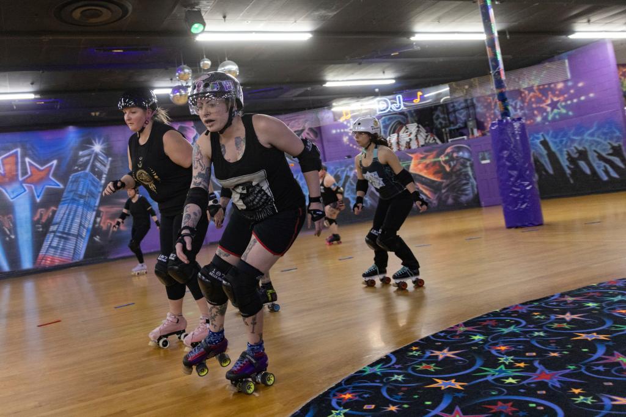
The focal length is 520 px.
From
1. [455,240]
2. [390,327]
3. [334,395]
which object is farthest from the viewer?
[455,240]

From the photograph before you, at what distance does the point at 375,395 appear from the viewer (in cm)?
214

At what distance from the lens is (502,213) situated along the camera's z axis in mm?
12078

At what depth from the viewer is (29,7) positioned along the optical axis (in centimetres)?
728

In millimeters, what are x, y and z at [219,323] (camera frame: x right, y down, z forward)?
(-462, 570, 2584)

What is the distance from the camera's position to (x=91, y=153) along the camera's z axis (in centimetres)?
1425

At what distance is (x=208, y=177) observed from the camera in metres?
2.66

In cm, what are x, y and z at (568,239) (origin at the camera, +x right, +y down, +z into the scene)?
(301, 37, 614)

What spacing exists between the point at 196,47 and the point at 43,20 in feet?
9.49

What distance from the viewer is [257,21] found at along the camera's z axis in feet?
29.9

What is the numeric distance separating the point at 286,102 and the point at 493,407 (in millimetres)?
14666

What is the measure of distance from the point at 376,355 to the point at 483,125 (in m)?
15.4

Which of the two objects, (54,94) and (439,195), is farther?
(439,195)

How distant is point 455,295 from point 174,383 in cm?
219

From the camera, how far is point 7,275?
13188 millimetres

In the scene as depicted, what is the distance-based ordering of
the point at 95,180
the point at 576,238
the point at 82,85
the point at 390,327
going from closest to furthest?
the point at 390,327, the point at 576,238, the point at 82,85, the point at 95,180

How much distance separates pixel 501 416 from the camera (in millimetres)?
1759

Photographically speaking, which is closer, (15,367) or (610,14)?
(15,367)

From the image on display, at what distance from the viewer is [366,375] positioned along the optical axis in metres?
2.40

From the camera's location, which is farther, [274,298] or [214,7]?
[214,7]

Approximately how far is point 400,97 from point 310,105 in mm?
2833

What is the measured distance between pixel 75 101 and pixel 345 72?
6729 mm

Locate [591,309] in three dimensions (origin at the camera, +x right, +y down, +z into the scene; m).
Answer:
(1.56, 0.57, 2.93)
